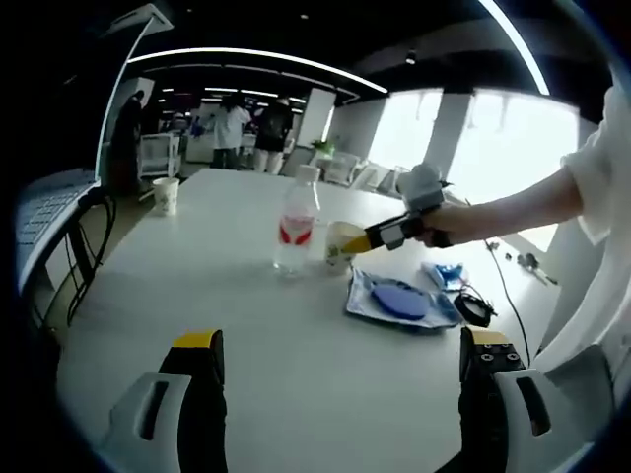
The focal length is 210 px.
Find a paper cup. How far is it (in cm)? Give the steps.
Pixel: (342, 232)
Opposite edges: (329, 269), (349, 223)
Size in pixels = sqrt((349 - 329)^2 + (269 - 223)^2) = 50 px
Actual size: about 9.2 cm
Depth = focal length * actual size / size in pixels = 210 * 9.2 / 50 = 38.6 cm
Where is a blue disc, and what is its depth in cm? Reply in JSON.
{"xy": [404, 303], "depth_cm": 33.2}
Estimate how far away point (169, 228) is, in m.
0.342
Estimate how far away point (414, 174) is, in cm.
29.3
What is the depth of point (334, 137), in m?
5.795
